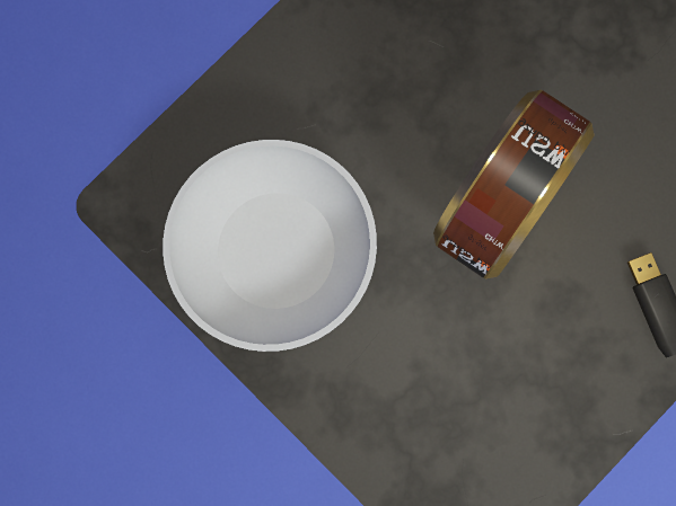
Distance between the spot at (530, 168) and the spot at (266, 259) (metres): 0.148
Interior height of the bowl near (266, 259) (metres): 0.024
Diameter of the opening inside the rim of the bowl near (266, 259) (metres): 0.093
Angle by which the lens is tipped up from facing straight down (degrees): 8
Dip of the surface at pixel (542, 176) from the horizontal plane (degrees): 0
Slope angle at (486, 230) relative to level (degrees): 43
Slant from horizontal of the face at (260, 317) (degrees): 42
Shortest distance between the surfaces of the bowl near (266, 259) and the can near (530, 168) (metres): 0.028
